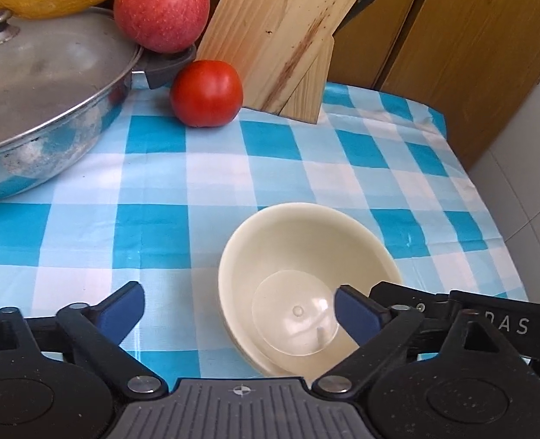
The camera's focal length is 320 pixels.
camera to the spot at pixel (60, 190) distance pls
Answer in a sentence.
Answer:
The spot at pixel (60, 190) sits about 22.0 cm away.
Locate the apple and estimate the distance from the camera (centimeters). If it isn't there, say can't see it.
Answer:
(162, 3), 18.9 cm
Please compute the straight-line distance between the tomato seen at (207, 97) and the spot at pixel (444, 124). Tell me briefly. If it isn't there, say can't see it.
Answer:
Looks like 43.4 cm.
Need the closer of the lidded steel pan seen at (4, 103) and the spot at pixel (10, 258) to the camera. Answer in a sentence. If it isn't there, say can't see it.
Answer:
I'd say the spot at pixel (10, 258).
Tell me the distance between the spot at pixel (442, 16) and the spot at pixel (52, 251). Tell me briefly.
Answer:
Best guess: 52.6 cm.
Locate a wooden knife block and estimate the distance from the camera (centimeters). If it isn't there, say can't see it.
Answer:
(285, 24), 26.6 cm
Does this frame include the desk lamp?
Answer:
No
